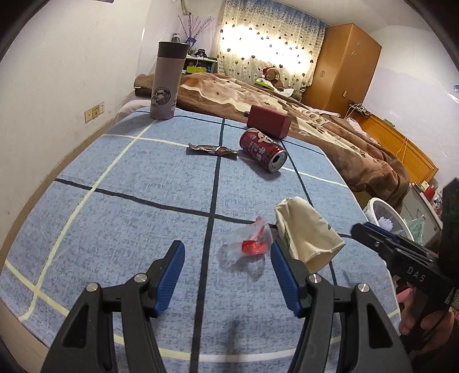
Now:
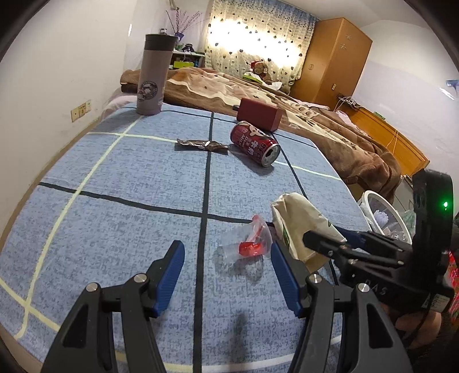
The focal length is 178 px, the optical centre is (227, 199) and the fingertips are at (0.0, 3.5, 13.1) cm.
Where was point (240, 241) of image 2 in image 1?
[243, 240]
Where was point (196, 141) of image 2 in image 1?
[207, 146]
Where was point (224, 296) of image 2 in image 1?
[225, 290]
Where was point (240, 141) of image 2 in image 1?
[248, 147]
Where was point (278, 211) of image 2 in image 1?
[281, 213]
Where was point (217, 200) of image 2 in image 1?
[224, 202]
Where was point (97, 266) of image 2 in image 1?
[109, 256]
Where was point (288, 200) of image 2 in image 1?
[290, 204]
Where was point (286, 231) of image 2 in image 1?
[287, 232]
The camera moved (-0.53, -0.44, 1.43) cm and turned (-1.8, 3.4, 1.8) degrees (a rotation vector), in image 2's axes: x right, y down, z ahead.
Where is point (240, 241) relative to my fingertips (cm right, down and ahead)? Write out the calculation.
In image 1: (243, 240)
Lens distortion: small
Corrected for the turn = (243, 240) rotated by (1.8, -3.4, -1.8) degrees = (234, 234)
Parallax in y = 234 - 241 = -7 px, too small to triangulate
Estimated depth ≈ 18.3 cm
Right of the camera = (x - centre x) * depth / focal length = (240 - 227) * 18.3 / 178 = 1.3 cm
Down from the camera = (y - centre y) * depth / focal length = (241 - 199) * 18.3 / 178 = 4.3 cm
Offset = (right, down, depth) - fingertips = (1.3, 4.3, 18.3) - (0.0, 3.5, 13.1) = (1.3, 0.8, 5.2) cm
Between the fingers? no
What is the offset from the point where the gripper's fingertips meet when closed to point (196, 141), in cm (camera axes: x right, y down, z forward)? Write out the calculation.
In image 1: (207, 146)
Lens distortion: small
Corrected for the turn = (207, 146) rotated by (1.8, -3.4, -1.8) degrees = (194, 140)
Parallax in x = 194 - 196 = -2 px, too small to triangulate
Estimated depth ≈ 29.0 cm
Right of the camera ≈ -5.2 cm
Down from the camera ≈ -9.8 cm
Offset = (right, down, depth) - fingertips = (-5.2, -9.8, 29.0) - (0.0, 3.5, 13.1) = (-5.2, -13.3, 15.9) cm
Between the fingers? no
